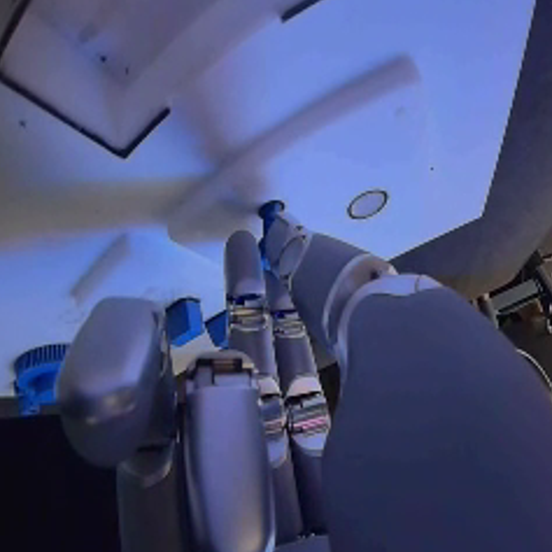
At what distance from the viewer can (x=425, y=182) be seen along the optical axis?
16.5cm

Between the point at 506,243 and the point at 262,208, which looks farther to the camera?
the point at 506,243

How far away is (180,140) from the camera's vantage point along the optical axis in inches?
4.29

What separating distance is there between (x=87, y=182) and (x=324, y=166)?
93 millimetres

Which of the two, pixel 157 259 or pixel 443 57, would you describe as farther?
pixel 157 259

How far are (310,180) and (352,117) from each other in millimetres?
32

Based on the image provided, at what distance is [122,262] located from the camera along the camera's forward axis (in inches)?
5.90

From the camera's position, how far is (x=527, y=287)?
1.049m

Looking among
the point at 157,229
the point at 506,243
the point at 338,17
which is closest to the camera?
the point at 338,17

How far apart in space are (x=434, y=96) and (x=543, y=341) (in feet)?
5.105

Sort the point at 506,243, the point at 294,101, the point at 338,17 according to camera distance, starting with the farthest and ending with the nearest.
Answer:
the point at 506,243 → the point at 294,101 → the point at 338,17

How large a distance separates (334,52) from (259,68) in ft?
0.079

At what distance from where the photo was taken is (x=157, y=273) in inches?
6.54

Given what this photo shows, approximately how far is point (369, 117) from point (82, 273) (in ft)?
0.467

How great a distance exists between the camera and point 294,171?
0.129 metres

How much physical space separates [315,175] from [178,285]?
9.4cm

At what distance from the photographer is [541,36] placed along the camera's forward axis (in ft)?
0.295

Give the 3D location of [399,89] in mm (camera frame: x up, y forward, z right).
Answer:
(57, 104, 42)

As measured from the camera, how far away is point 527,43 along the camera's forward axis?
0.094m

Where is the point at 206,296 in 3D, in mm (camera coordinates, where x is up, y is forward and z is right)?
(-10, 201, -45)

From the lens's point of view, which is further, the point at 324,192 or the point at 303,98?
the point at 324,192

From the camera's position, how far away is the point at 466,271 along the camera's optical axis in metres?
0.364

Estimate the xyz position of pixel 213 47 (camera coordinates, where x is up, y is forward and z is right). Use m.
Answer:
(0.048, 0.077, -0.018)
